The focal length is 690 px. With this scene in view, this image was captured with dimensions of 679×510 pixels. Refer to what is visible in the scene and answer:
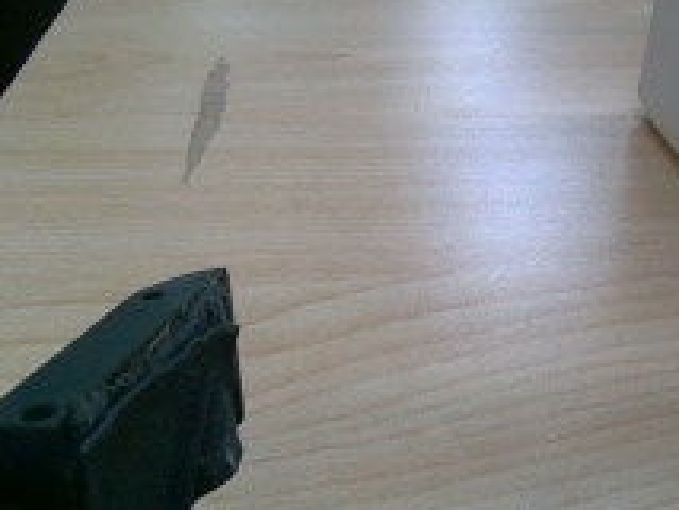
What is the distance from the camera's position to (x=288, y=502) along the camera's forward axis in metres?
0.14

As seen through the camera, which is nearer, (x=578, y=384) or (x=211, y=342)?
(x=211, y=342)

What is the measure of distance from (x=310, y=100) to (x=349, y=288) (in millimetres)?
112

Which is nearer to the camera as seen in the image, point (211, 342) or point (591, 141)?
point (211, 342)

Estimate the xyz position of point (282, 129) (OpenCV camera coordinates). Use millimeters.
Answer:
(-19, -45, 260)

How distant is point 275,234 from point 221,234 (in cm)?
1.5

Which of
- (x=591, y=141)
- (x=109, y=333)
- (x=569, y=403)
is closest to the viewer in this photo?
(x=109, y=333)

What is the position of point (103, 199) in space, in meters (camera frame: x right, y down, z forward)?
(-0.070, -0.016, 0.228)

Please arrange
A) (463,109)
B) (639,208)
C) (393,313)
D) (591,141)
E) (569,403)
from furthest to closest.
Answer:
(463,109) > (591,141) > (639,208) > (393,313) > (569,403)

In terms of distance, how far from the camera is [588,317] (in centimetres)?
17.7

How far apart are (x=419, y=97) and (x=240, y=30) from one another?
3.92 inches

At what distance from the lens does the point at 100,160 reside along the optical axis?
0.806 feet

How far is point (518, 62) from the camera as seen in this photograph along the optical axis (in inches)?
11.96

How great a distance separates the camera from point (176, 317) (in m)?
0.09

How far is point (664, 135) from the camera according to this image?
240 millimetres

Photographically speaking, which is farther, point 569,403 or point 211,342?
point 569,403

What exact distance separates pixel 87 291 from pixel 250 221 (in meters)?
0.05

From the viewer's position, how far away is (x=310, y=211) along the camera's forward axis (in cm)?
21.9

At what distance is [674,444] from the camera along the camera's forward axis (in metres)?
0.14

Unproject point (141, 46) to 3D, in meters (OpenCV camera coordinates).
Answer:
(-0.081, -0.088, 0.319)

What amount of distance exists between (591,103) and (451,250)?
117 millimetres

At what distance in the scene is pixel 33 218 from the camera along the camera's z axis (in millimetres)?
222

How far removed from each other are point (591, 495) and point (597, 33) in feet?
0.86
